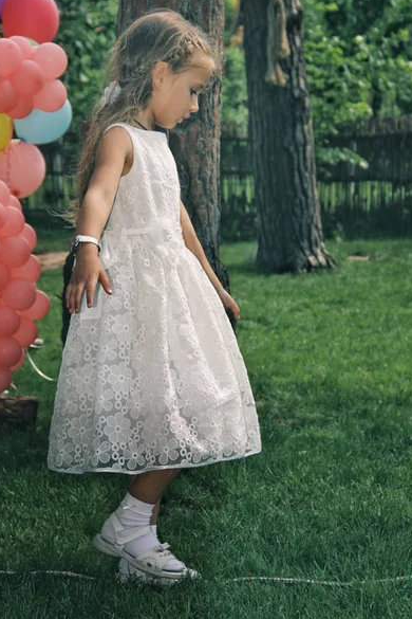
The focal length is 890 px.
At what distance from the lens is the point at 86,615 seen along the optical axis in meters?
2.50

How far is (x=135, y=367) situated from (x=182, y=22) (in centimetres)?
115

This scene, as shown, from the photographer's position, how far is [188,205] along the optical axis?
158 inches

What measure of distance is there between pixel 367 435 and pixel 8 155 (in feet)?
7.59

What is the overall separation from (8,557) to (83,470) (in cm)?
42

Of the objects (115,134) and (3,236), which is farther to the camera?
(3,236)

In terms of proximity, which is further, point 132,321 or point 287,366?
point 287,366

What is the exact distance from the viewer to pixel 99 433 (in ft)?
8.79

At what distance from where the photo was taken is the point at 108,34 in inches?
562

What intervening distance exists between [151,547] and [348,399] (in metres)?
2.17

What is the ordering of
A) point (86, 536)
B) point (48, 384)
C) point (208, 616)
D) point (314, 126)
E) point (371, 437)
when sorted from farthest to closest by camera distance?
point (314, 126)
point (48, 384)
point (371, 437)
point (86, 536)
point (208, 616)

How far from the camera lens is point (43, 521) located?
3.21 meters

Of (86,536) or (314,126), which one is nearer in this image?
(86,536)

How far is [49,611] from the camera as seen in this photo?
253 cm

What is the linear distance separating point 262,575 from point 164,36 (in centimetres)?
173

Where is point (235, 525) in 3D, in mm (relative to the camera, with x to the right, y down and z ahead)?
(102, 758, 3131)

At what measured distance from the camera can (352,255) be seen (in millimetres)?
11103

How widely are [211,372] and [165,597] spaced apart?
2.25 feet

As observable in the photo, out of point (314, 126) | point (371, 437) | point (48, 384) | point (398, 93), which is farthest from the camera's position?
point (398, 93)

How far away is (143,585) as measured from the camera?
8.93ft

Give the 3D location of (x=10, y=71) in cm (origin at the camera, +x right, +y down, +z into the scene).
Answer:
(-90, -109, 408)

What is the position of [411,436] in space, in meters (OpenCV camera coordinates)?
(0.94, 0.58, 4.07)

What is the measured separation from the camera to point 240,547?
2.96m
